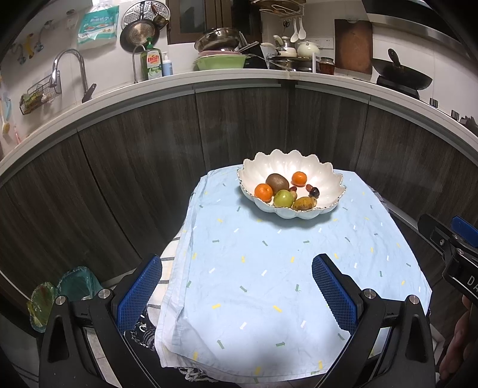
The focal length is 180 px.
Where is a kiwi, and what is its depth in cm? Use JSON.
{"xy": [277, 183], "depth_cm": 45.5}
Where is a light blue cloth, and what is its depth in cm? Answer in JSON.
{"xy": [269, 283], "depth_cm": 29.8}
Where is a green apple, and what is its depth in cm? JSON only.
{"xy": [283, 198], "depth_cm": 41.2}
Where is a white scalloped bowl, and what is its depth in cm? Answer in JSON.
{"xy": [325, 182], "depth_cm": 48.6}
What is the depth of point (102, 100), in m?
0.344
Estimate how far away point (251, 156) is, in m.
0.785
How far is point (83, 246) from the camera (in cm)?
51.9
